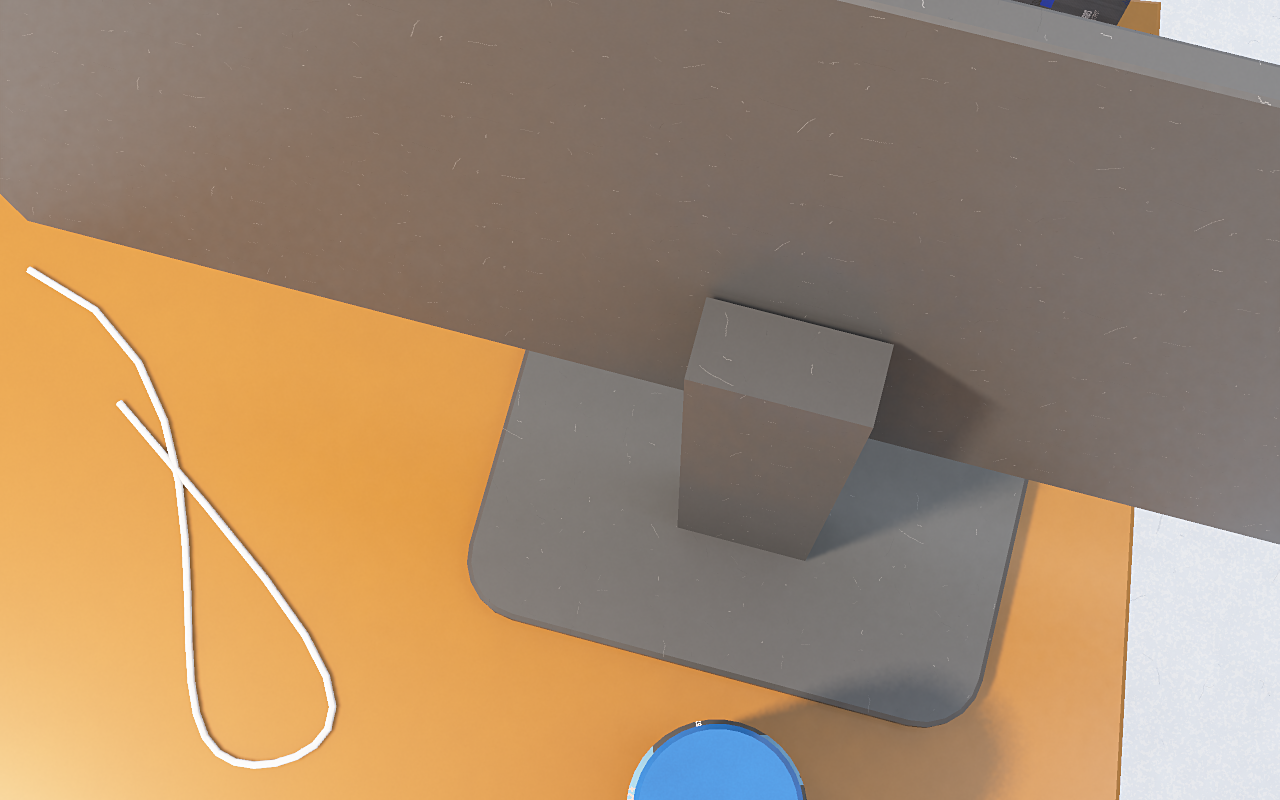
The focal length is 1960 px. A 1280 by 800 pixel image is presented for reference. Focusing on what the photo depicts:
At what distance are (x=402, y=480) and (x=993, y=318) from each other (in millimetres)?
379

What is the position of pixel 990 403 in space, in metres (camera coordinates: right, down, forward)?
(0.107, 0.001, 0.595)

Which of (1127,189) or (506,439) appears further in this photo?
(506,439)

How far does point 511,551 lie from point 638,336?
0.210 meters

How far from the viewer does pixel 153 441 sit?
32.88 inches

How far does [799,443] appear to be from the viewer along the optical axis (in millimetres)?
596

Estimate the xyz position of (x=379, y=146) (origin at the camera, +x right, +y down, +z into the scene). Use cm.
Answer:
(-6.8, -6.6, 50.9)

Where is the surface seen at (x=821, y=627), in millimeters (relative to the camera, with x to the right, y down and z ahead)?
(75, 94, 808)

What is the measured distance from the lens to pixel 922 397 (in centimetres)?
61.0

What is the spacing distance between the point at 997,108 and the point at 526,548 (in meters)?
0.466

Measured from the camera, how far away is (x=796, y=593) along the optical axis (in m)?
0.811

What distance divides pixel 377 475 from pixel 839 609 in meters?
0.204

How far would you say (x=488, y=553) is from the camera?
0.816 m

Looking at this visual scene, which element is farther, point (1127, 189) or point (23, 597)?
point (23, 597)

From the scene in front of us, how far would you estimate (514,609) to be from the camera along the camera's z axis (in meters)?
0.811

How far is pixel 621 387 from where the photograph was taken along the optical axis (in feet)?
2.726

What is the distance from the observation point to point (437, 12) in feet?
1.343

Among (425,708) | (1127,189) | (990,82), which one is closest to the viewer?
(990,82)

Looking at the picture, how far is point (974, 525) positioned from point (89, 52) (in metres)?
0.447

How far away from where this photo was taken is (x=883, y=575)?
0.812 m

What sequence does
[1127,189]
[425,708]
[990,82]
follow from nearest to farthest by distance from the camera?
[990,82] < [1127,189] < [425,708]

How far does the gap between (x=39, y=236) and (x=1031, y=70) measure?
0.602m

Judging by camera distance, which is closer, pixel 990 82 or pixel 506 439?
pixel 990 82
